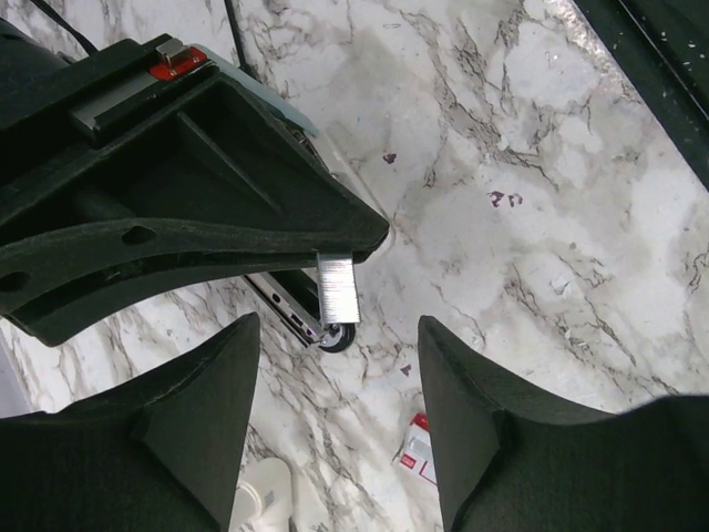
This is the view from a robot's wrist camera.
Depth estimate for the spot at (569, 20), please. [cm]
24.9

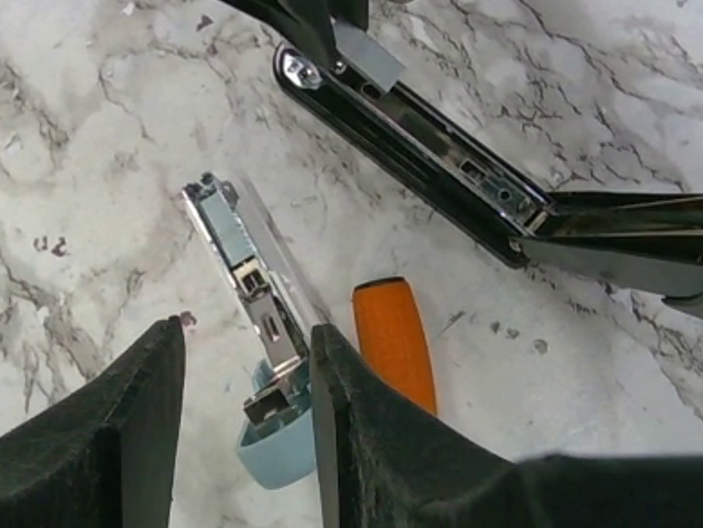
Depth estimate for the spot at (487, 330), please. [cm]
30.4

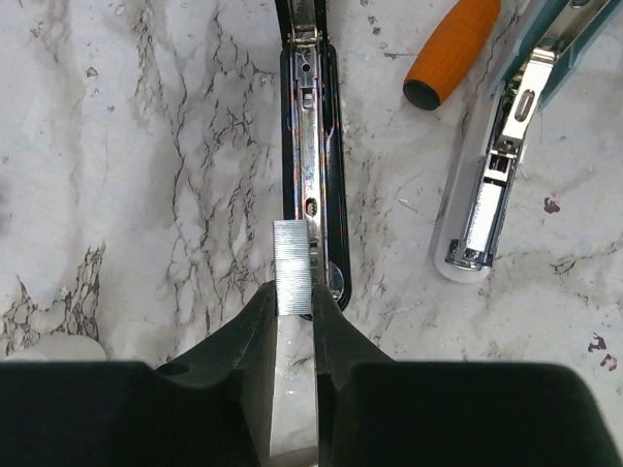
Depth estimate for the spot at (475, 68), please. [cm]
22.6

